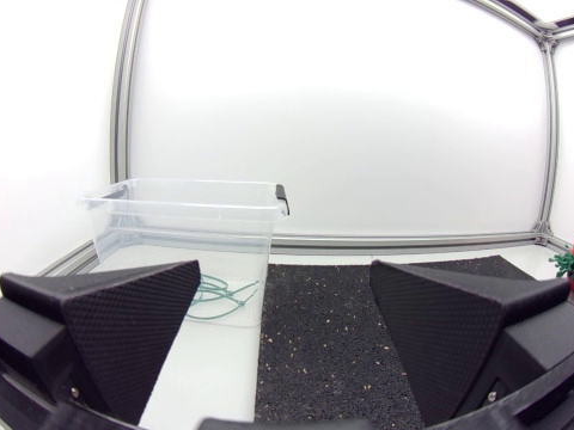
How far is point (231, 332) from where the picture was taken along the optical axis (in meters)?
0.331

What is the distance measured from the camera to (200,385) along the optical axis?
9.28 inches

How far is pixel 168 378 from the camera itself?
0.237 metres

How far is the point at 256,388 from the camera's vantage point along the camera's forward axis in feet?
0.754

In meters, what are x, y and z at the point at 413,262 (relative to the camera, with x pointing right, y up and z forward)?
(0.293, -0.114, 0.578)

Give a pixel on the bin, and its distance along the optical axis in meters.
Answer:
[189, 215], 0.282 meters

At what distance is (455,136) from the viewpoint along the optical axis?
605mm

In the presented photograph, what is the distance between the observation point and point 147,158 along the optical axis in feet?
1.939

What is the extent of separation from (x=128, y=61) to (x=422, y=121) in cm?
74.0

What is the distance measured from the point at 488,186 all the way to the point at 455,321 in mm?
831

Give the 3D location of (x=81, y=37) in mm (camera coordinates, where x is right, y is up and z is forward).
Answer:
(-406, 339, 329)

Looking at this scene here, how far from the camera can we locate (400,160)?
0.616 meters

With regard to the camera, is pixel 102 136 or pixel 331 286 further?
pixel 102 136

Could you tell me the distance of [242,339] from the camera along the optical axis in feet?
1.042

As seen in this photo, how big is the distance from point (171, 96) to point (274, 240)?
0.419 metres

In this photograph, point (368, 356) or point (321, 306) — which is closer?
point (368, 356)

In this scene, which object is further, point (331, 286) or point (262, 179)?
point (262, 179)

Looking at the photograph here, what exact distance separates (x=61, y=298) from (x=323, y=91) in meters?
0.623
